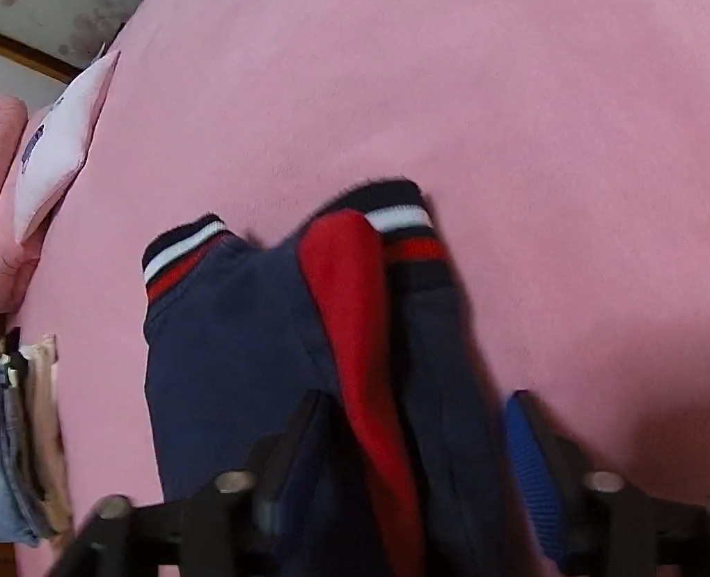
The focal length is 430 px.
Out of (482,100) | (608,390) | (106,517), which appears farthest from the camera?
(482,100)

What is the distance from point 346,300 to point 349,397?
2.9cm

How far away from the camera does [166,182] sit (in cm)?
34.2

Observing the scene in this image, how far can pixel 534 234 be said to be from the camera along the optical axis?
0.412ft

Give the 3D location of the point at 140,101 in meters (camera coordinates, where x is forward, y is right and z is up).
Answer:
(0.522, -0.320, 0.264)

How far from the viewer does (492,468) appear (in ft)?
0.360

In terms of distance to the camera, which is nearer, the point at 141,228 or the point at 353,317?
the point at 353,317

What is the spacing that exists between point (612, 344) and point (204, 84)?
1.263 ft

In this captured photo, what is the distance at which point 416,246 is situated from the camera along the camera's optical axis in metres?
0.141

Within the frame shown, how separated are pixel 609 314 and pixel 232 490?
4.18 inches

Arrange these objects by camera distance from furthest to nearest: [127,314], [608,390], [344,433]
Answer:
1. [127,314]
2. [344,433]
3. [608,390]

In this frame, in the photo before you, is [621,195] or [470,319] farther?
[470,319]

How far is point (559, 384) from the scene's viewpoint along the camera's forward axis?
0.369ft

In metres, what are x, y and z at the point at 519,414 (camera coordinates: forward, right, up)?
(0.101, 0.042, -0.033)

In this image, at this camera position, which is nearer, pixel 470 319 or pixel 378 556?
pixel 378 556

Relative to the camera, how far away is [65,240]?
68.2 cm

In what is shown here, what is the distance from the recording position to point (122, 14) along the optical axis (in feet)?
5.132

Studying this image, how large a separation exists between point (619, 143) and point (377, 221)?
87 mm

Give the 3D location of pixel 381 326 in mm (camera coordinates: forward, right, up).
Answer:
(127, 8, -11)

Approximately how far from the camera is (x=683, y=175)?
3.70 inches

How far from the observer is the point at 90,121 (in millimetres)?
813
